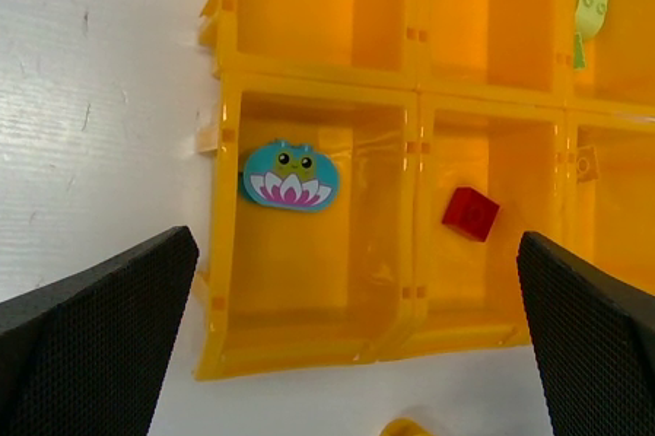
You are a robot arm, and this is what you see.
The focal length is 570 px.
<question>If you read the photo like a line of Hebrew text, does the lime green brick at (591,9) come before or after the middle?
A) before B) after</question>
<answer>A</answer>
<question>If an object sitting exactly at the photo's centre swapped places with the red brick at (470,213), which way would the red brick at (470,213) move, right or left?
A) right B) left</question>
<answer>B</answer>
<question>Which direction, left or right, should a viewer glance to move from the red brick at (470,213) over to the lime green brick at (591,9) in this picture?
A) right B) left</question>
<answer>A</answer>
